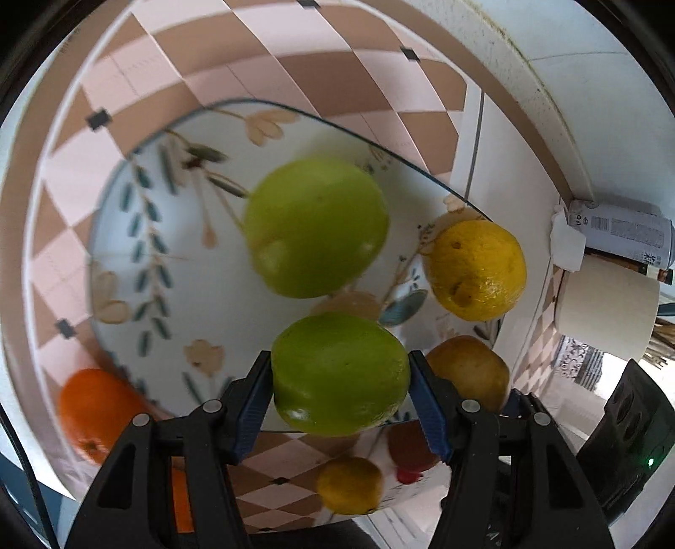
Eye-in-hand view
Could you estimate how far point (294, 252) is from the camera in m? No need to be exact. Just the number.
0.08
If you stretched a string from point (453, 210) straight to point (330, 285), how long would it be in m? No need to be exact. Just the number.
0.10
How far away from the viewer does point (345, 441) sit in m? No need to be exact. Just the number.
0.19
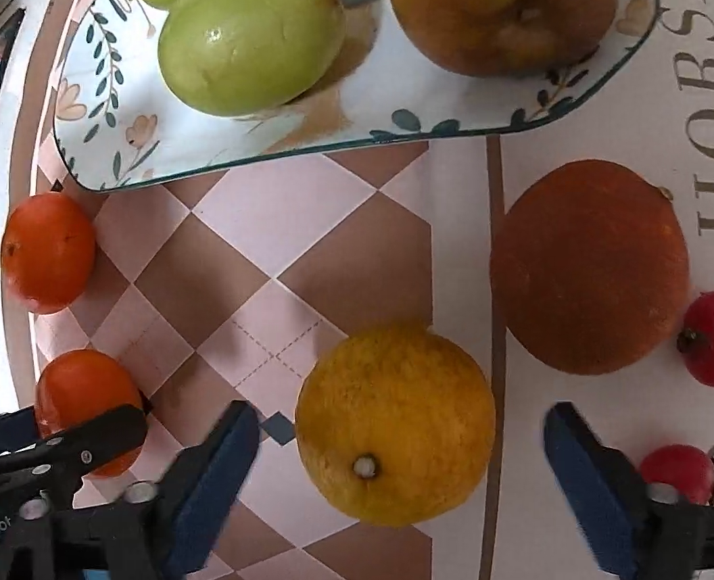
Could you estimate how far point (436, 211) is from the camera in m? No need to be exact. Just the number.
0.14
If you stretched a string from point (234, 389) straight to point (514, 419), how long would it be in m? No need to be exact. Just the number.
0.11
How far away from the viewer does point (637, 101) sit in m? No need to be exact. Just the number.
0.11
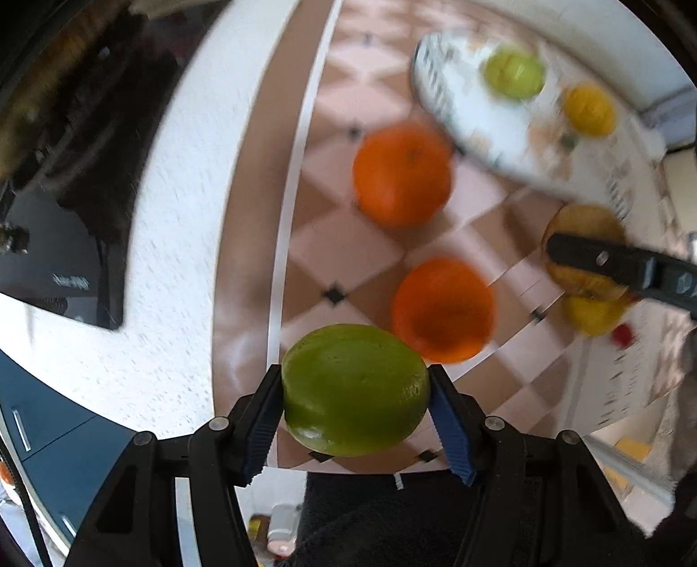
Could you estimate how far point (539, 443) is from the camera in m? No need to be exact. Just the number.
0.06
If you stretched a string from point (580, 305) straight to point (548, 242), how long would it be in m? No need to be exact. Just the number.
0.09
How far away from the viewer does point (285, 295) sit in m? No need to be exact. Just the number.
0.18
